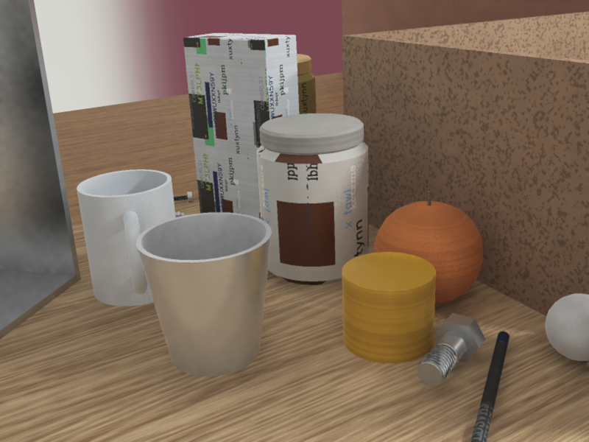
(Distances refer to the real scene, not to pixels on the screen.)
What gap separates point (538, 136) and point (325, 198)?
0.151 metres

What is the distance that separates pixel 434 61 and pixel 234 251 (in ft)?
0.695

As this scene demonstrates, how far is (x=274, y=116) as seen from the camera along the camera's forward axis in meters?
0.562

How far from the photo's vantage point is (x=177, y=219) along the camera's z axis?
0.437 metres

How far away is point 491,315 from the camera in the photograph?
0.465 m

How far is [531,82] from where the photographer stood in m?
0.431

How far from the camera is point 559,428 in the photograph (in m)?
0.350

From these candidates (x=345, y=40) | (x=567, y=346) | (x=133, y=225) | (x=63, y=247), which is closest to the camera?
(x=567, y=346)

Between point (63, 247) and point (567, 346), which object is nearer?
point (567, 346)

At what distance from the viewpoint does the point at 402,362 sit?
414mm

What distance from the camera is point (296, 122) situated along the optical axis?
51.9 centimetres

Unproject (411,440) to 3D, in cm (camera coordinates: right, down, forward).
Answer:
(6.0, 11.2, 34.6)

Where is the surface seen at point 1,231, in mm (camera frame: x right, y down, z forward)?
(-238, 9, 549)

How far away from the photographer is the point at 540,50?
72.4 centimetres

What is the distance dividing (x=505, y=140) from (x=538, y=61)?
6.0 cm

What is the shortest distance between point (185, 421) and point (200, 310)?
0.061 m

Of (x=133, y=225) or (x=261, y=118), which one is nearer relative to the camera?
(x=133, y=225)

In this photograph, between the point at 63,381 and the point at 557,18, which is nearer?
the point at 63,381

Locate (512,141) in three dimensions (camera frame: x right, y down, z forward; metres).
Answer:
(0.147, -0.053, 0.456)

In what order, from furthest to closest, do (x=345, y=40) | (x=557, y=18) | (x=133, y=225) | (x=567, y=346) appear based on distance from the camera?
(x=557, y=18), (x=345, y=40), (x=133, y=225), (x=567, y=346)

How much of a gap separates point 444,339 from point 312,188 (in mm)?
149

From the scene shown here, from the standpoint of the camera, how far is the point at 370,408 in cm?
37.3

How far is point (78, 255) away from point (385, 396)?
1.084 ft
